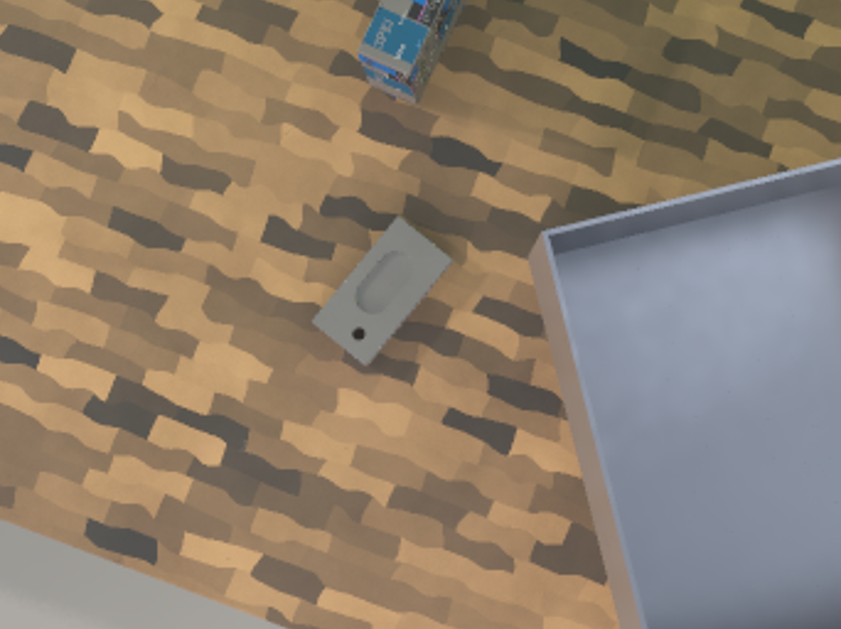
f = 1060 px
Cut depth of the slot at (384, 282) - 0.3cm
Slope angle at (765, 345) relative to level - 0°
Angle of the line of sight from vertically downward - 4°
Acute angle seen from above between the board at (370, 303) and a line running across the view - 51°
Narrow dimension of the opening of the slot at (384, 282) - 2.3cm
